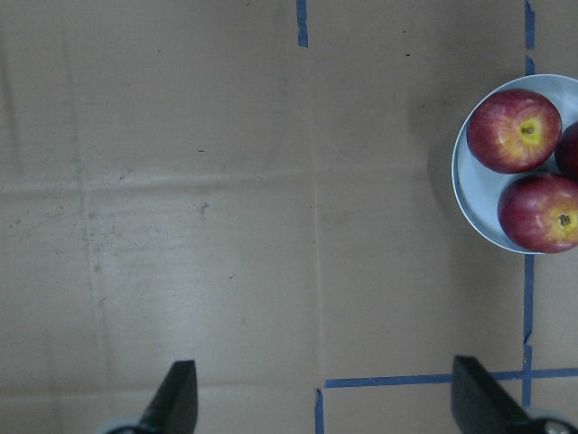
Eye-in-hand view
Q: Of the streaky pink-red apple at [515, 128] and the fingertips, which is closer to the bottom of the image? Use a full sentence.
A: The fingertips are closer to the bottom edge than the streaky pink-red apple at [515, 128].
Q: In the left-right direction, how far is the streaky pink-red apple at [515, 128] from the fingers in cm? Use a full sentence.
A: Measured left/right from the fingertips, the streaky pink-red apple at [515, 128] sits 18.5 centimetres to the right.
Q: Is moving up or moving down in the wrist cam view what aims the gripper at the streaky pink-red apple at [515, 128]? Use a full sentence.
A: In image space, the end effector points at the streaky pink-red apple at [515, 128] after moving up.
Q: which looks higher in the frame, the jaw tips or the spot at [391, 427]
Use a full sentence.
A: The jaw tips are higher in the frame.
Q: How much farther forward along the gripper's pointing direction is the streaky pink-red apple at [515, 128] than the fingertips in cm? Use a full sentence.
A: Projected onto the approach axis, the distance from the fingertips to the streaky pink-red apple at [515, 128] comes to 22.6 centimetres.
